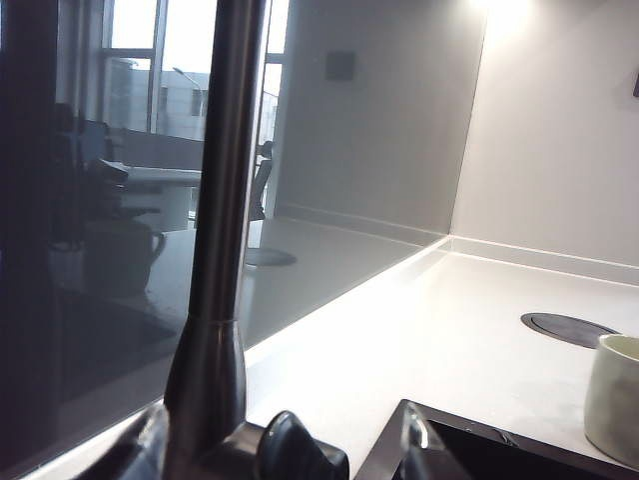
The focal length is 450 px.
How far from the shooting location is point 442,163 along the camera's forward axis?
1.084 meters

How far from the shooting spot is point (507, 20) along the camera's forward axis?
1.227 meters

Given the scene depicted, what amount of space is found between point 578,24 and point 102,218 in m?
1.293

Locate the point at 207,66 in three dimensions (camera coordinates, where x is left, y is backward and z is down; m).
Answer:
(0.082, -0.310, -0.119)

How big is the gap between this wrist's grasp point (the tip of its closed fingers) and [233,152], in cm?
12.3

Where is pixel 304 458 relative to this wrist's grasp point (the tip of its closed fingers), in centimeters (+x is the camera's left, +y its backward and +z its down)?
(-0.1, -5.5, 3.3)

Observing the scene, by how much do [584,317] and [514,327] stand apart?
7.37 inches

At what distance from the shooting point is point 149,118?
275 millimetres

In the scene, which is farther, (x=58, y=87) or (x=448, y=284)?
(x=448, y=284)

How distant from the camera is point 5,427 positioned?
225 millimetres

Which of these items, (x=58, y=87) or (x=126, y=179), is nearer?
(x=58, y=87)

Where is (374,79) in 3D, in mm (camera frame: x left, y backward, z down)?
(-63, -614, -218)

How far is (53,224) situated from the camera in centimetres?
23.1

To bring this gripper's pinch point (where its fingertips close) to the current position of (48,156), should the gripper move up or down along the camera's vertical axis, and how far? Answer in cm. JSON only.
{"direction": "up", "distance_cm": 7.9}

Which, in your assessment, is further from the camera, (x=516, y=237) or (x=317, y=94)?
(x=516, y=237)

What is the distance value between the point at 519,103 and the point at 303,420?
44.31 inches

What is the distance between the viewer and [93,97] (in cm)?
23.9

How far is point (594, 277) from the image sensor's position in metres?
1.189

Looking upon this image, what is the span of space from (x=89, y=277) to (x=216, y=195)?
11.6 cm

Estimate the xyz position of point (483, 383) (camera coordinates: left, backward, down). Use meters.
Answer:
(-0.176, -0.514, 0.160)

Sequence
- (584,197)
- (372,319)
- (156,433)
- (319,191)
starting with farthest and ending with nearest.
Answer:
(584,197) → (372,319) → (319,191) → (156,433)

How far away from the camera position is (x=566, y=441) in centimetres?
41.5

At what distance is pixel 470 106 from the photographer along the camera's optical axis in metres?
1.258

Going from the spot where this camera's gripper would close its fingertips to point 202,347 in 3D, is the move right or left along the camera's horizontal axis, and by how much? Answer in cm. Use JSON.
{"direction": "left", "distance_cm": 4.7}

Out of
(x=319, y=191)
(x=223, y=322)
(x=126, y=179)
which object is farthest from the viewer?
(x=319, y=191)

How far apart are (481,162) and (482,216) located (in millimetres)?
153

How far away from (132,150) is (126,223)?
0.043m
